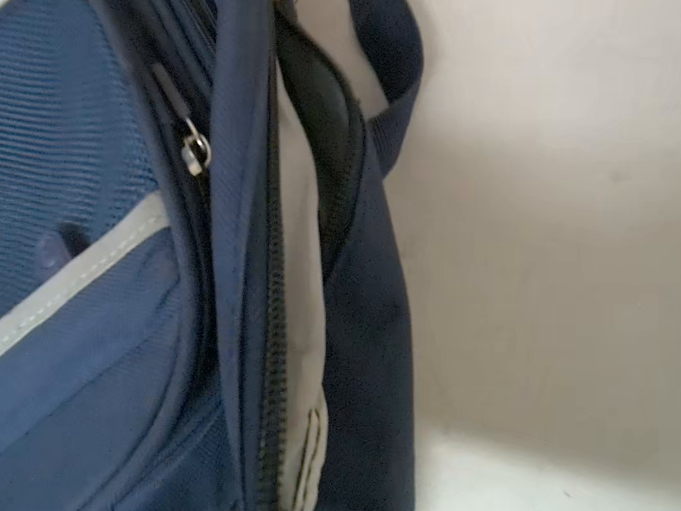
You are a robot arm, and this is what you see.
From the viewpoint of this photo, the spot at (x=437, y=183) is 17.7 cm away.
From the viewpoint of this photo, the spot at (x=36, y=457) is 9.7 cm away.
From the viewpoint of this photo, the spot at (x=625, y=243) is 16.6 cm away.
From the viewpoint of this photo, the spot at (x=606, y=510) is 15.0 cm away.
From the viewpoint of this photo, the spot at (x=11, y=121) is 11.7 cm away.
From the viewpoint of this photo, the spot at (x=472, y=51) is 18.6 cm away.
